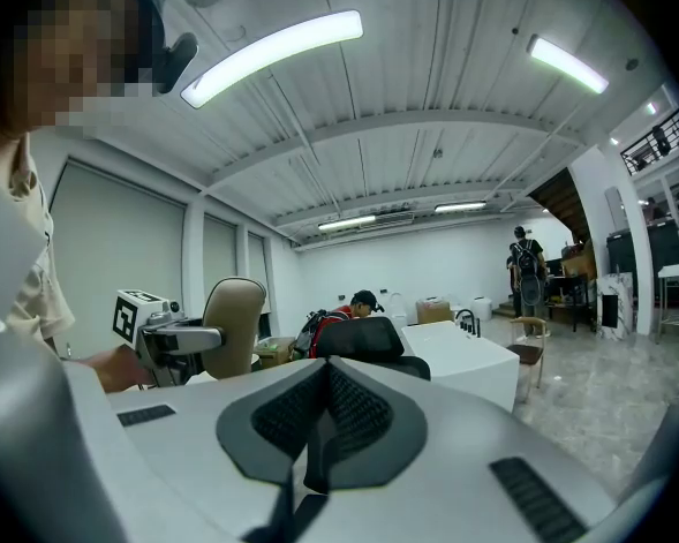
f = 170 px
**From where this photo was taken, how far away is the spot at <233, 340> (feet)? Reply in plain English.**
Maybe 0.6 feet.

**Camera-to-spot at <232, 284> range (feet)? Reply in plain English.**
Approximately 0.7 feet.

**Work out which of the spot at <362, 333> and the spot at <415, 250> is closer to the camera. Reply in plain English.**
The spot at <362, 333> is closest.

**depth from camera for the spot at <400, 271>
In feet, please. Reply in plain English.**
About 14.5 feet.

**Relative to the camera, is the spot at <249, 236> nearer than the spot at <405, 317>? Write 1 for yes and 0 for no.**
1

